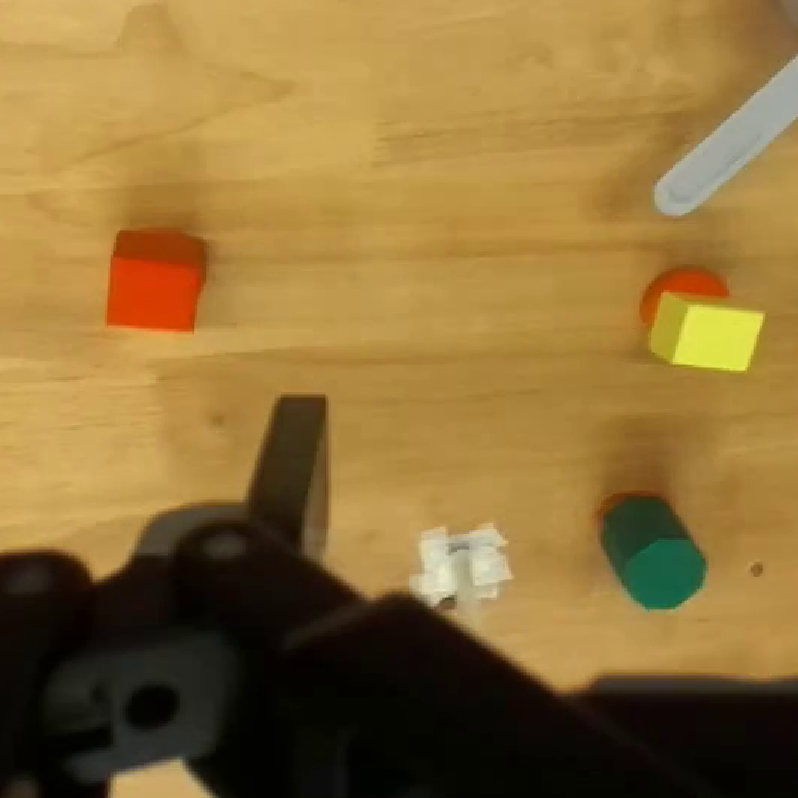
(1) How wide do my fingers need to spread to hold the red block in cm? No need to be exact. Leave out the unit.
Solution: 3
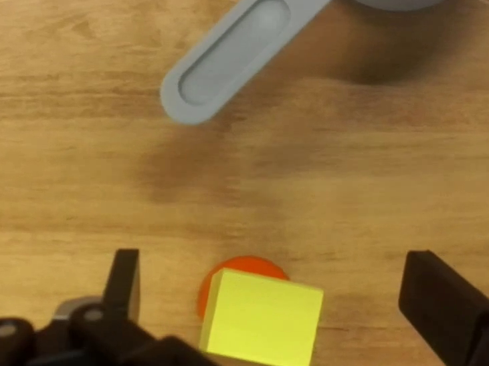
(2) How wide do my fingers need to spread to hold the yellow block in cm? No need to be exact. Leave out the unit.
Solution: 4
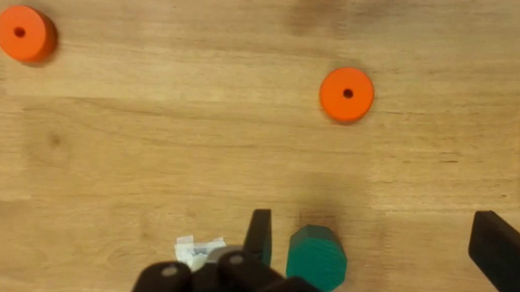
(3) How wide do my fingers need to spread to hold the orange disc near [347, 88] in cm? No need to be exact. Leave out the unit.
Solution: 4
